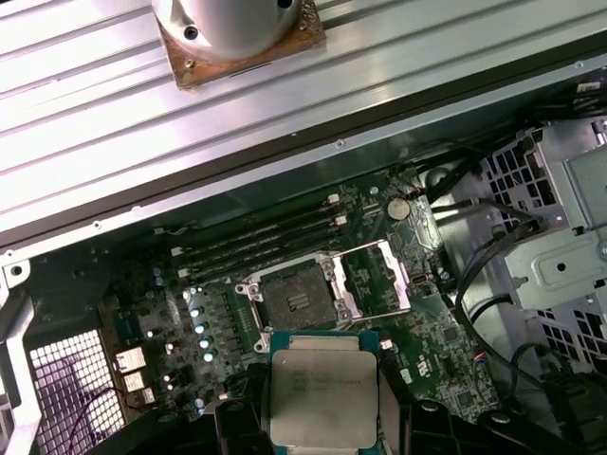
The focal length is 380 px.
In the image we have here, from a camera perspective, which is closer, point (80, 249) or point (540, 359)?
point (80, 249)

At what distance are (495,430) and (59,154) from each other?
0.426 meters

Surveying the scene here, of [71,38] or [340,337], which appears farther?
[71,38]

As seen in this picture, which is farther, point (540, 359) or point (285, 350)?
point (540, 359)

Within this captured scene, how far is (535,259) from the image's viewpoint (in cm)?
26.2

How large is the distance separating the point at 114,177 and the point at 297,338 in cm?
30.3

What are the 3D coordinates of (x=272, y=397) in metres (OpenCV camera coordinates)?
(-0.012, 0.066, 0.150)

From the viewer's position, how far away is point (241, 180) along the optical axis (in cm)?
20.1

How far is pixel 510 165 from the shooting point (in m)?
0.311

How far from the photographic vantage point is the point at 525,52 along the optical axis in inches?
14.43

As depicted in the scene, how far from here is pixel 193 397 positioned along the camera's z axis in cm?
33.7

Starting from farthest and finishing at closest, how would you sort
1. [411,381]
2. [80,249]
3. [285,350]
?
1. [411,381]
2. [80,249]
3. [285,350]

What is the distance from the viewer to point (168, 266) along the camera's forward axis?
13.67 inches

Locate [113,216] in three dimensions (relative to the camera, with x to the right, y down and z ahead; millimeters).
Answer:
(-101, -8, 201)

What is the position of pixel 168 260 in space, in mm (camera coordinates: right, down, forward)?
(-123, 27, 348)

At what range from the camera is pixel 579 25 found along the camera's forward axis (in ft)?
1.204

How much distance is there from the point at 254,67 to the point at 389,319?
0.279 m

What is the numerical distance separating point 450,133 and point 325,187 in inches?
4.52

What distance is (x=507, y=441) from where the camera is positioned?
99mm

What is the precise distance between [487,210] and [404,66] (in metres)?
0.164

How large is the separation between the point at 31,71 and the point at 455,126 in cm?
41.5

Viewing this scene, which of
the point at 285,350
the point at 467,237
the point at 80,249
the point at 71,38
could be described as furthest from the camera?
the point at 71,38

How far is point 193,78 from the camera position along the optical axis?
0.373 meters
